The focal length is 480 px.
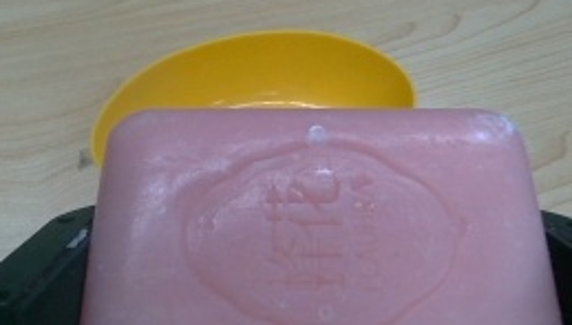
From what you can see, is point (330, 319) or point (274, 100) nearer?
point (330, 319)

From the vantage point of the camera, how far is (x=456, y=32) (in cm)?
30.7

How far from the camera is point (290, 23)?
0.942 ft

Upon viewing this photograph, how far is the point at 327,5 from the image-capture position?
0.300 metres

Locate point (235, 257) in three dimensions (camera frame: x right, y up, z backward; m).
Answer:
(-0.008, -0.015, -0.075)

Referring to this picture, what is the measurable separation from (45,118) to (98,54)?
0.153 ft

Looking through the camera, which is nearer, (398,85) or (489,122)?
(489,122)

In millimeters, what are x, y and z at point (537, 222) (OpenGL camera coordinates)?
(43, -10, -83)

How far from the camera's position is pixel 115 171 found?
0.081 meters

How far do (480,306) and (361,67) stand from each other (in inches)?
5.91

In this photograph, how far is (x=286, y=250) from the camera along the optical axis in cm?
7.6

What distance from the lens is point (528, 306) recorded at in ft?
0.246

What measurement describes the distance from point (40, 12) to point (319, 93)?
0.161 m

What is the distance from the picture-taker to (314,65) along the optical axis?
0.214 m

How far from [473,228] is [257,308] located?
0.038m

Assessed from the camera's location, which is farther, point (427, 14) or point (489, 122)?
point (427, 14)

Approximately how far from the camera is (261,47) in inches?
8.10
